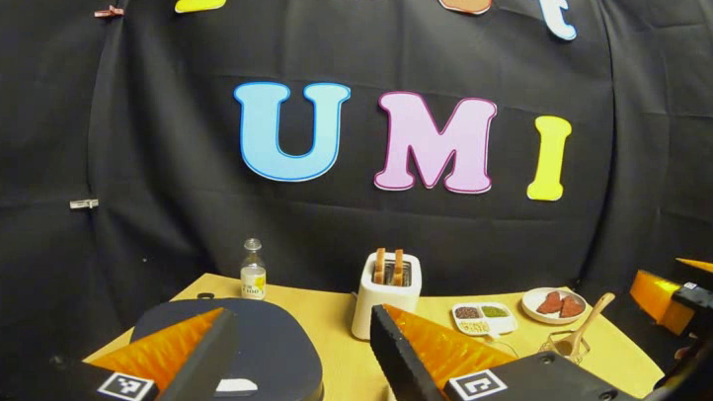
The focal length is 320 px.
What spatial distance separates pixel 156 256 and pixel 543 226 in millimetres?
1241

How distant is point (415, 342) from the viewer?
0.118 m

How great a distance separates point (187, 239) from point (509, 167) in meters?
0.999

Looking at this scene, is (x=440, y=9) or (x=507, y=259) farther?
(x=507, y=259)

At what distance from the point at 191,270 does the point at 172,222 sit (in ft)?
0.588

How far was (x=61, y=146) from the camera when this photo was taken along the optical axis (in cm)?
60.7

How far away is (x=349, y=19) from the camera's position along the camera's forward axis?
773mm

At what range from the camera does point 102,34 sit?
25.87 inches

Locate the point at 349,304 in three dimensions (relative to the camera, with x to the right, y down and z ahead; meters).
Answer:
(-0.011, 0.309, 0.785)

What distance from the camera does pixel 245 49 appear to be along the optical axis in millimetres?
785

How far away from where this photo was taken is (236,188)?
84.3 cm

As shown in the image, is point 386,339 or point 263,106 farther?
point 263,106

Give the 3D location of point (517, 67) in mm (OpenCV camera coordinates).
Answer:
(519, -434, 800)

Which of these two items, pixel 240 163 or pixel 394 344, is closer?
pixel 394 344

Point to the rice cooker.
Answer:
(247, 368)

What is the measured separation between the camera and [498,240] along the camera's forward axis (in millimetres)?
900

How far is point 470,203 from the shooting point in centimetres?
88.2

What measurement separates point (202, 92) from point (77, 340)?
3.419 ft
